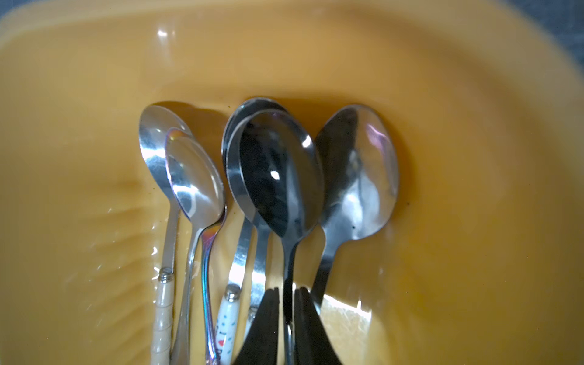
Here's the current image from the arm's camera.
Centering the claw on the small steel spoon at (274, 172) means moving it 0.5cm to the left and 5.7cm up.
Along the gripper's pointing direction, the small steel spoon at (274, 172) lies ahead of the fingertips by 0.6cm.
